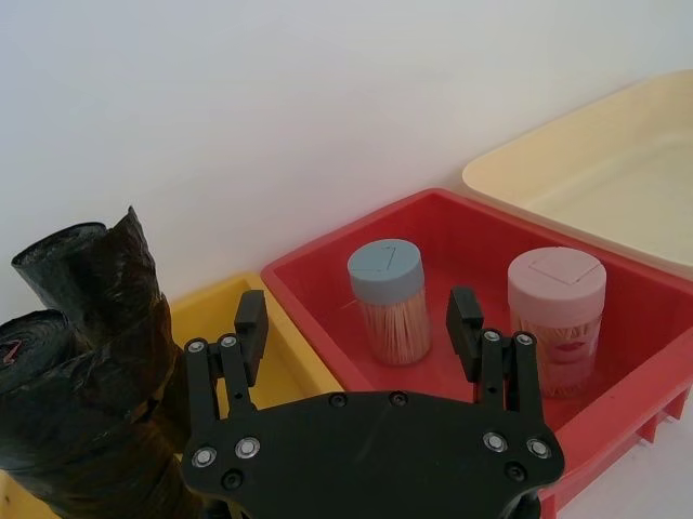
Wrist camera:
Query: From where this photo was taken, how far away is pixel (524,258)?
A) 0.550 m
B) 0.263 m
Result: B)
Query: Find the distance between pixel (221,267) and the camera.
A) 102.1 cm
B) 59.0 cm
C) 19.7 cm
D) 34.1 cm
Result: D)
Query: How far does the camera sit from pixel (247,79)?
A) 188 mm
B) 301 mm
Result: B)
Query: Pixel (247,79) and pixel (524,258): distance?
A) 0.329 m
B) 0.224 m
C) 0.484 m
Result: B)
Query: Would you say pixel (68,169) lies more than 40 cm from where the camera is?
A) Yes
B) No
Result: B)
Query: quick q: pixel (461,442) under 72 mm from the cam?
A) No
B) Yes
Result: A)
